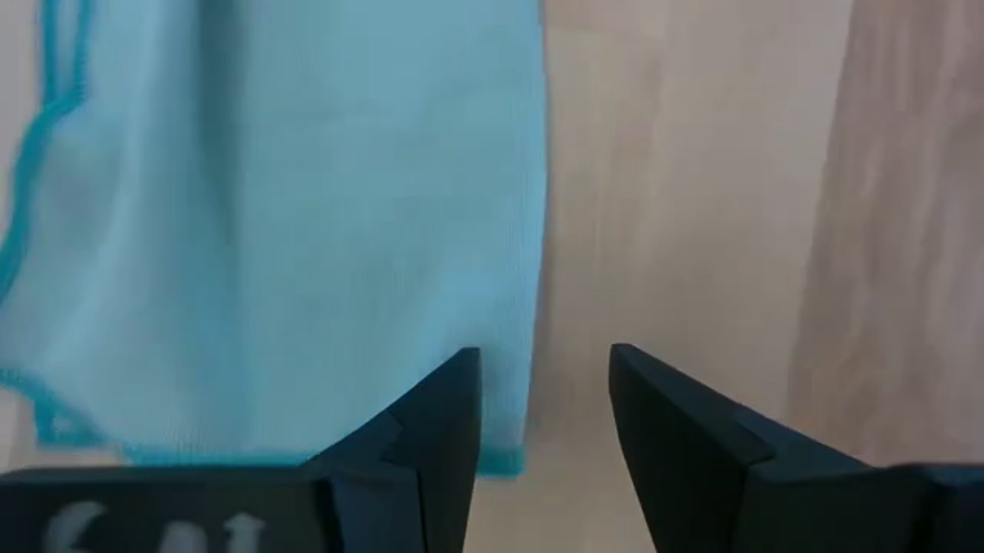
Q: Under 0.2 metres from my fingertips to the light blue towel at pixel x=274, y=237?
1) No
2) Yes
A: 2
